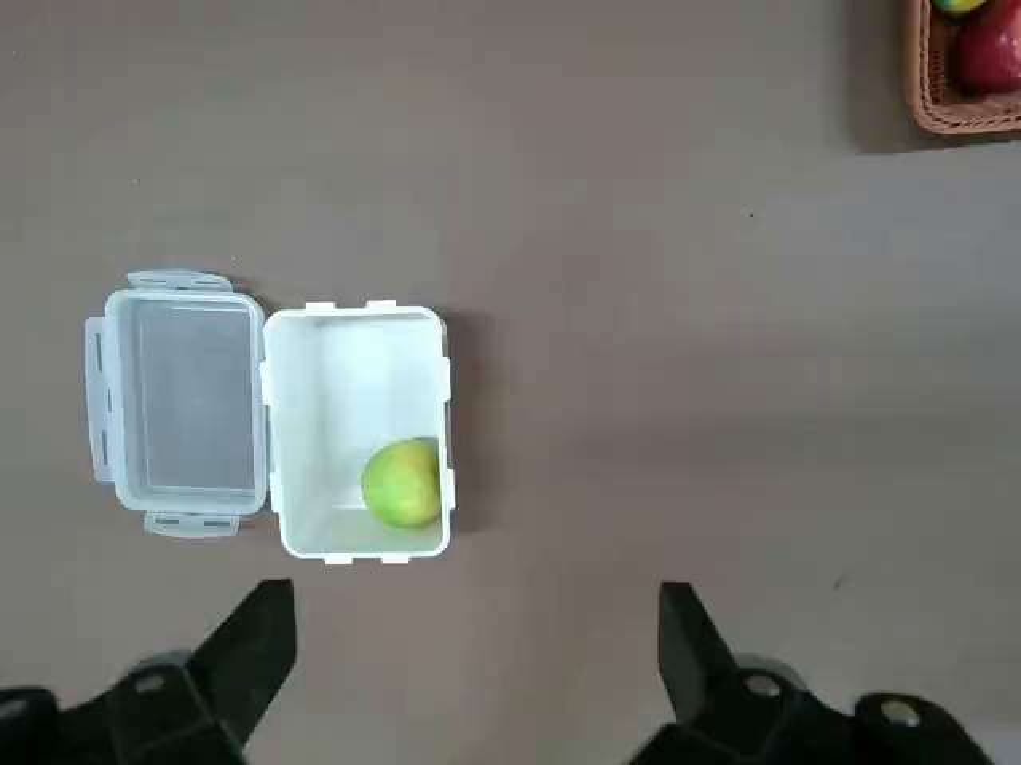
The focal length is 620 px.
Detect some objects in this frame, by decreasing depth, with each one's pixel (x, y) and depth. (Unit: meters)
white plastic container: [200, 407], 0.628 m
brown wicker basket: [937, 104], 0.570 m
green fruit: [399, 485], 0.569 m

